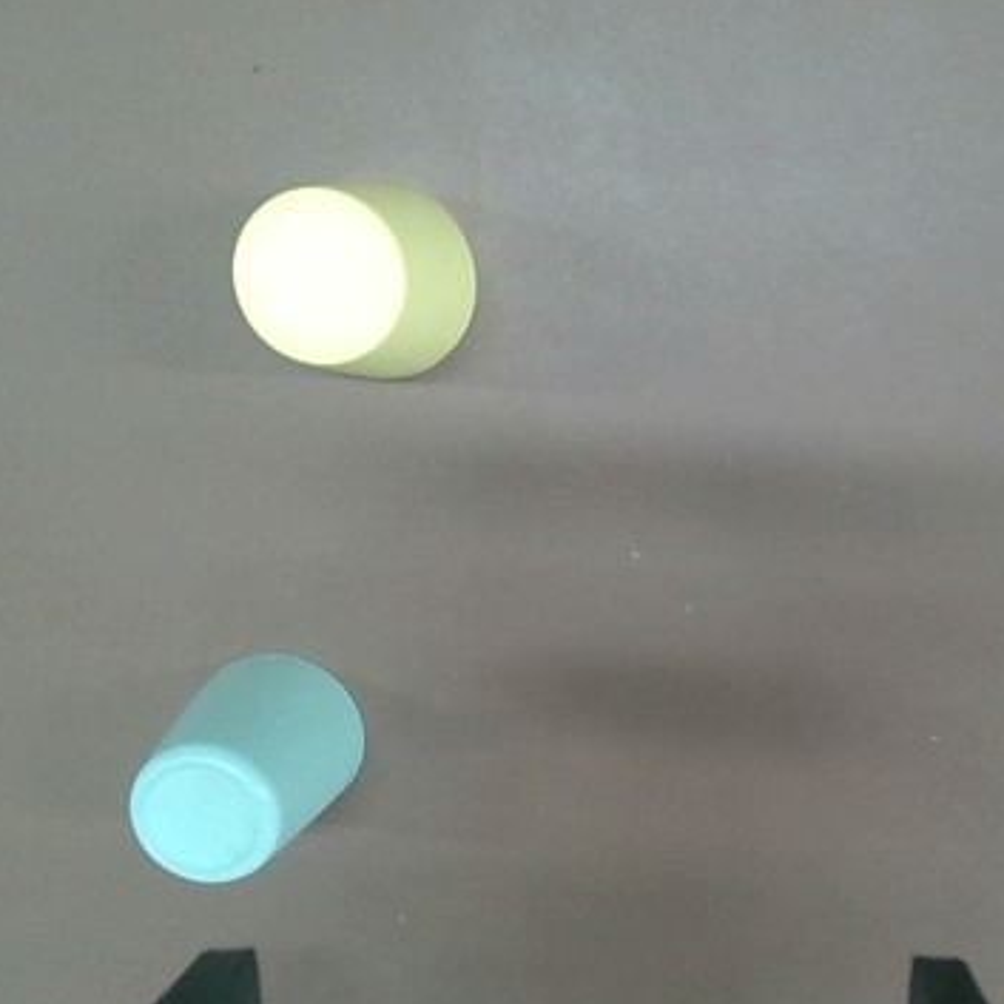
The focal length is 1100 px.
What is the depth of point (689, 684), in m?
0.476
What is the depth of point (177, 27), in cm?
41.1
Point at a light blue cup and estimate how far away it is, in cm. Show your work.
Position in the image: (268, 740)
Edge pixels: (152, 858), (333, 677)
Size in pixels = sqrt((333 - 152)**2 + (858 - 677)**2) = 256 px
Actual size ~ 10.0 cm
Distance from the camera = focal length * actual size / size in pixels = 1100 * 10.0 / 256 = 43.0 cm
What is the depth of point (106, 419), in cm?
44.9
